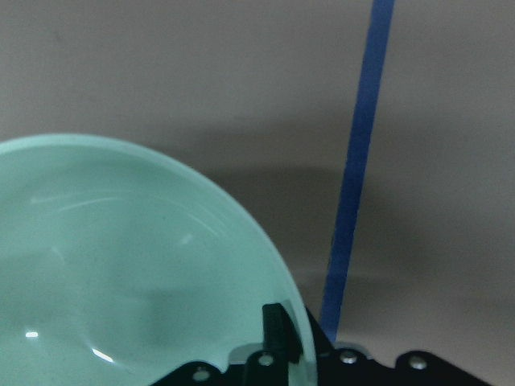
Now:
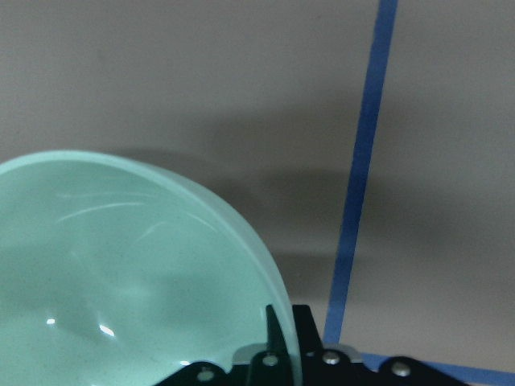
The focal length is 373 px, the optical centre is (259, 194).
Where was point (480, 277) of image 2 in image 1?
[491, 296]
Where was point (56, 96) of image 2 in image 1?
[9, 87]
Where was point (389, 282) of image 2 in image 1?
[388, 302]
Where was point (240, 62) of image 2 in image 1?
[219, 50]
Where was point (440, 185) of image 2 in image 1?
[445, 192]
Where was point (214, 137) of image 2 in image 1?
[189, 134]
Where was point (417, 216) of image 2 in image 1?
[419, 227]
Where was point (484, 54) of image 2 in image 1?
[494, 45]
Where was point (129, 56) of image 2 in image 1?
[92, 42]
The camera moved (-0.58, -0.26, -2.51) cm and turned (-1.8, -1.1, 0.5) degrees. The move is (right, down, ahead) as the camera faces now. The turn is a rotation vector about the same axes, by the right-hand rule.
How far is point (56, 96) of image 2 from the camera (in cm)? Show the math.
Same point in image 1: (9, 87)
Lens distortion: small
Without the rotation = (9, 87) rotated by (1.8, 1.1, -0.5) degrees = (16, 78)
Disparity in x = 16 - 56 = -40 px
Pixels from centre = 16 - 259 = -243 px
Depth = (focal length · move right - pixels from centre · move ahead) / disparity = (373 · (-0.58) - (-243) · (-2.51)) / (-40) = (-216.34 - 609.93) / (-40) = -826.27 / (-40) = 20.7 cm
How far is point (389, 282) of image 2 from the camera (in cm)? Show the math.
Same point in image 1: (388, 302)
Lens distortion: small
Without the rotation = (388, 302) rotated by (1.8, 1.1, -0.5) degrees = (396, 289)
Disparity in x = 396 - 389 = 7 px, too small to triangulate
Depth by eye ≈ 20.6 cm
